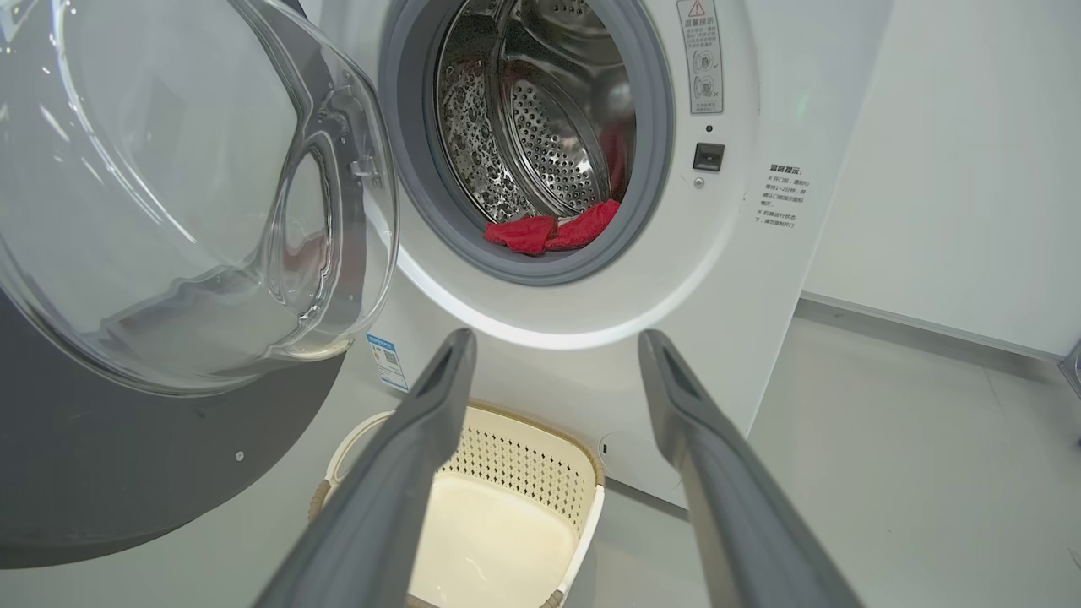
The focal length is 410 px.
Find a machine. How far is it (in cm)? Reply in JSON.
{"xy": [530, 85], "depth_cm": 67.6}
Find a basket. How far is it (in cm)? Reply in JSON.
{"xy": [516, 501], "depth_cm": 54.6}
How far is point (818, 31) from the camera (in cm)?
24.3
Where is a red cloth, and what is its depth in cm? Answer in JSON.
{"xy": [524, 233], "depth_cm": 50.4}
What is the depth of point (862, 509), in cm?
53.6
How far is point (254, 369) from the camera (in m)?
0.26
